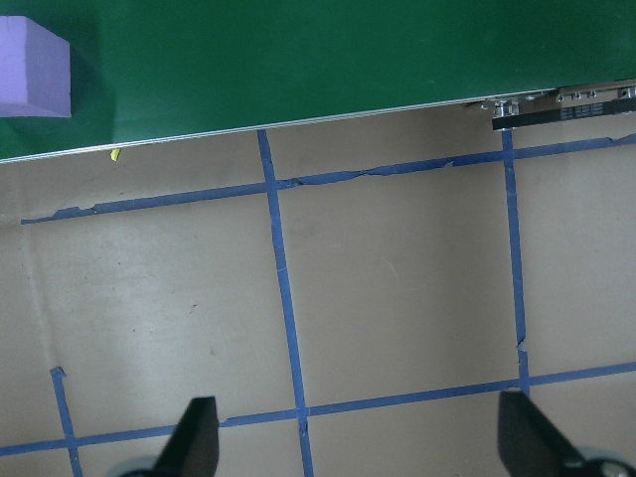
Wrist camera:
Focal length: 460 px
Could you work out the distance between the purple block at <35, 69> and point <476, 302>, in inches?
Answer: 17.2
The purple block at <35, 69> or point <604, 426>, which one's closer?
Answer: purple block at <35, 69>
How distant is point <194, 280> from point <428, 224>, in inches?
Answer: 9.6
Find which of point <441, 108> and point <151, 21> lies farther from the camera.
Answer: point <441, 108>
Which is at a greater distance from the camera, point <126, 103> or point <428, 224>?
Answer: point <428, 224>
